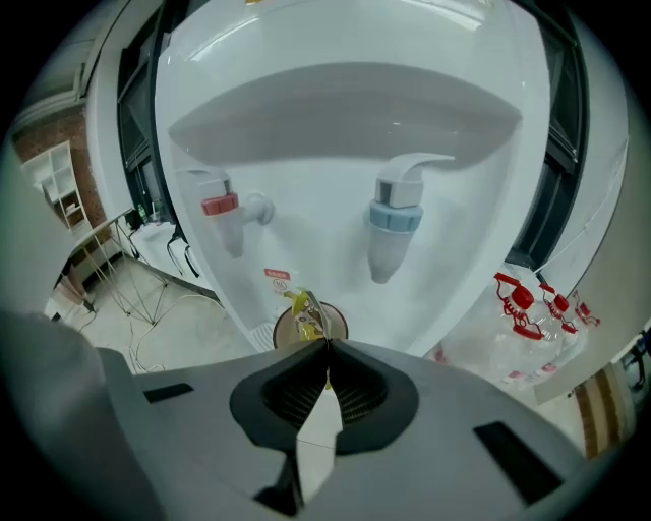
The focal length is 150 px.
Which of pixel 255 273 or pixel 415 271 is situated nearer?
pixel 415 271

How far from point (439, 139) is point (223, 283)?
26.1 cm

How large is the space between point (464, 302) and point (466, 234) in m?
0.06

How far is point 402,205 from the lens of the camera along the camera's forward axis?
2.48 inches

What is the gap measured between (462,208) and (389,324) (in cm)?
14.6

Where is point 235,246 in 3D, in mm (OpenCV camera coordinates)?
(-69, -12, 107)

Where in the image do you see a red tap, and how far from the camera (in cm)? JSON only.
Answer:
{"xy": [223, 209], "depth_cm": 8.8}

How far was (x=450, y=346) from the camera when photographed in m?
0.40

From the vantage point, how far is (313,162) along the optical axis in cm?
10.4

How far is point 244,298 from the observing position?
0.21 meters

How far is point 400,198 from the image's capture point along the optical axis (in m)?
0.06

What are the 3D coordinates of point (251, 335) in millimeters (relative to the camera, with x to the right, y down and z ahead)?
(-136, 134, 251)

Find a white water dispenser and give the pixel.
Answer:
(337, 205)

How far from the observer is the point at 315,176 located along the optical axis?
4.32 inches

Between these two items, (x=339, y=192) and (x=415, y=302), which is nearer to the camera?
(x=339, y=192)

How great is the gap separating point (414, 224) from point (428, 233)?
0.06m

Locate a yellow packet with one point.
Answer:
(305,311)

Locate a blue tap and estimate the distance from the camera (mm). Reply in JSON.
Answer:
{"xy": [394, 219], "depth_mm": 63}

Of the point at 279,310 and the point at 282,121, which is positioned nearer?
the point at 282,121

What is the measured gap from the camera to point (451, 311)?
117 mm

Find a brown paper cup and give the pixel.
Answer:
(285, 330)

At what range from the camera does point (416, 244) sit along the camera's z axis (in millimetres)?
116
